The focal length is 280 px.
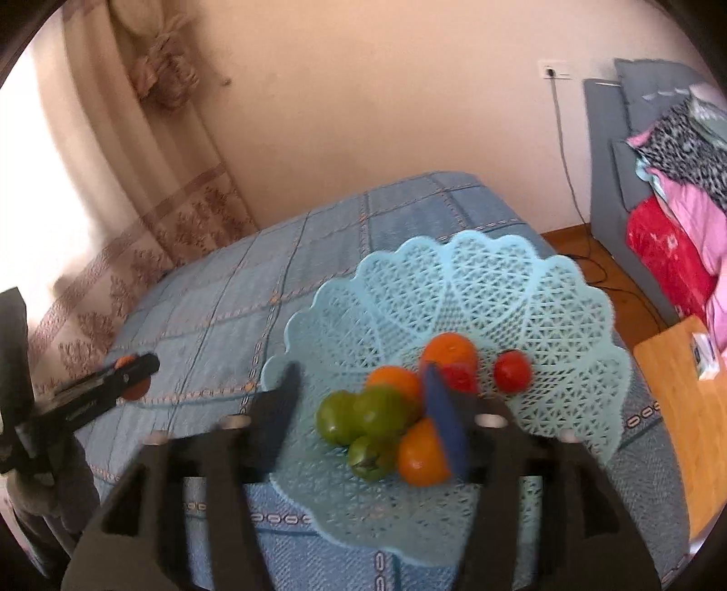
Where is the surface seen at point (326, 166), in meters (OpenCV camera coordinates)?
(-0.141, -0.553, 1.078)

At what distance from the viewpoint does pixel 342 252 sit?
0.367 meters

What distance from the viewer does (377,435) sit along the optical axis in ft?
0.429

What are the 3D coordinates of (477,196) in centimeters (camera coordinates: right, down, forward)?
(16.8, -14.7, 35.8)

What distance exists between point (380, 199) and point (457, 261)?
288 millimetres

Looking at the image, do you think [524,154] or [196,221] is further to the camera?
[524,154]

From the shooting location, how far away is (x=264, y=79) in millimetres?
817

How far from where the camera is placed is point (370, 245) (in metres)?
0.346

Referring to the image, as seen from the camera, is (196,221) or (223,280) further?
(196,221)

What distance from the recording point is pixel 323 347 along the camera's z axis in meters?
0.208

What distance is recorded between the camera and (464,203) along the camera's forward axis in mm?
350

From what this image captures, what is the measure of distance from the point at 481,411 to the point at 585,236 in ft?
5.501

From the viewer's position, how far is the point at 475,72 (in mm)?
768

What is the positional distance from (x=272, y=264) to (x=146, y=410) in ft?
0.970

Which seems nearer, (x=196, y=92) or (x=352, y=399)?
(x=352, y=399)

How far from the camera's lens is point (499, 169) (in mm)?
1032

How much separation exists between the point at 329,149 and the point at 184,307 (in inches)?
34.80

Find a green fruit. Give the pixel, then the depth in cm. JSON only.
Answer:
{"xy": [339, 416], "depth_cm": 14.8}
